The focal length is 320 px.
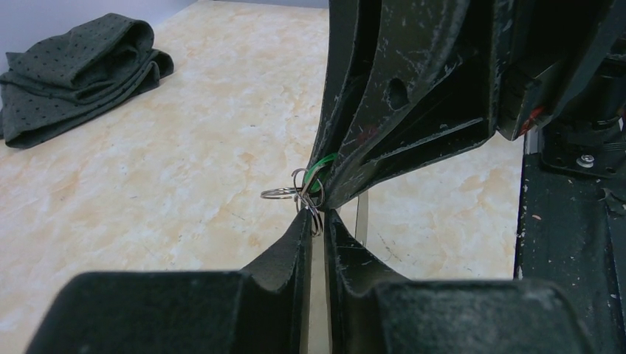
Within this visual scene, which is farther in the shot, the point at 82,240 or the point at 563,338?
the point at 82,240

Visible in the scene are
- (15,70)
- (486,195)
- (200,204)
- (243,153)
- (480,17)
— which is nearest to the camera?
(480,17)

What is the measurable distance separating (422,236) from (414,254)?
0.020m

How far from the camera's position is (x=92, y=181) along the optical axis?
1.184 feet

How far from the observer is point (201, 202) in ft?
1.067

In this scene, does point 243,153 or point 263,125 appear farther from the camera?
point 263,125

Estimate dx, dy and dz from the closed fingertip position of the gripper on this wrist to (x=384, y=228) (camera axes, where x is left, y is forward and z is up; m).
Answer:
(-0.059, 0.136, -0.027)

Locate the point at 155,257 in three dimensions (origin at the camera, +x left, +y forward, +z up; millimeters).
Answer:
(147, 286, -73)

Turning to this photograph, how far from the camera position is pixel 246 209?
314 mm

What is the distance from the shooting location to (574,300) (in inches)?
1.26

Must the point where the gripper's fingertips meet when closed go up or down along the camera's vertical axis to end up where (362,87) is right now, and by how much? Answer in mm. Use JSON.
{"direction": "up", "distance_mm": 49}

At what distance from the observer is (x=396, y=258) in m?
0.265

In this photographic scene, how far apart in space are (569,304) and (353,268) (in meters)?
0.055

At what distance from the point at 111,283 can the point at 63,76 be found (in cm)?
54.9

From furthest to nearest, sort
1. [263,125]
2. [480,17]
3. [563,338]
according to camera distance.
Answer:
[263,125] → [480,17] → [563,338]

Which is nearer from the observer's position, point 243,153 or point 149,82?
point 243,153

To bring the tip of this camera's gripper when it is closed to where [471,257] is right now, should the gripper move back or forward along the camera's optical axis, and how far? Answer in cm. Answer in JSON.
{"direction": "forward", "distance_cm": 11.0}

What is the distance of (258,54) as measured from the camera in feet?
1.757

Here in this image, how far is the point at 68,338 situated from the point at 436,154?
0.427 ft

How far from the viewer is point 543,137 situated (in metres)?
0.330

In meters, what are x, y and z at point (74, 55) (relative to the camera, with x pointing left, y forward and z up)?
(0.371, 0.480, 0.185)

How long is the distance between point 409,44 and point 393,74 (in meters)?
0.011

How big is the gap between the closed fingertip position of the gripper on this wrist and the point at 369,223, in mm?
151

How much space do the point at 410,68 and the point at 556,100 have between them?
0.060 metres

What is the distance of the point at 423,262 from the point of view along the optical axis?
0.854 feet

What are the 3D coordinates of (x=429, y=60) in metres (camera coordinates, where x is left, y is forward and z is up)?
(-0.024, 0.070, 0.026)

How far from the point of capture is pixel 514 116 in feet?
0.339
